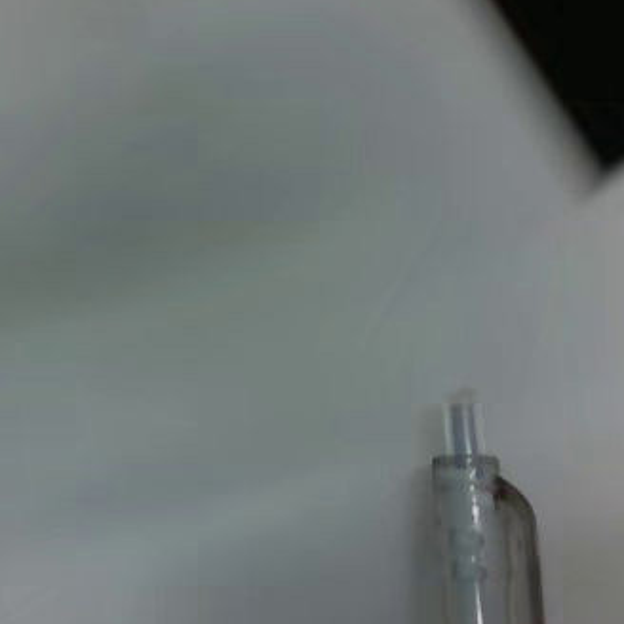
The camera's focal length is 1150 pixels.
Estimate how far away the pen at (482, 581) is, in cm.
19.7
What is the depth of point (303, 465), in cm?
20.9
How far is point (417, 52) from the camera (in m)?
0.231
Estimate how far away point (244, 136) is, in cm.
22.8
